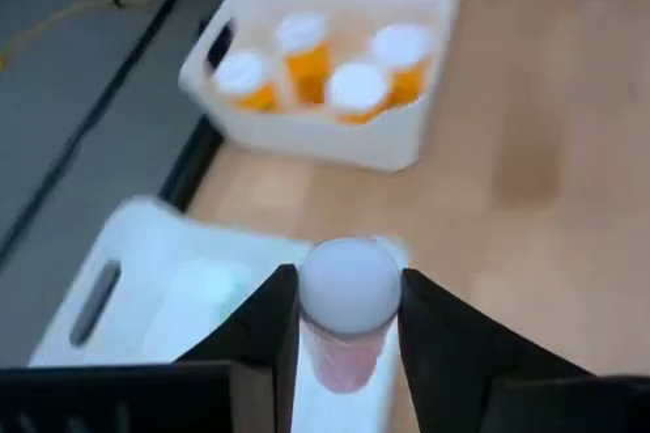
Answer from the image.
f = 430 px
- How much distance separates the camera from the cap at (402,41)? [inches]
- It's about 12 inches away.
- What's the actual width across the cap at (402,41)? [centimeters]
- Just about 4 centimeters.
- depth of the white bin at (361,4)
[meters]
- It's about 0.36 meters away.
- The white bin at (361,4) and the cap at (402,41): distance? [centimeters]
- Roughly 7 centimeters in a straight line.
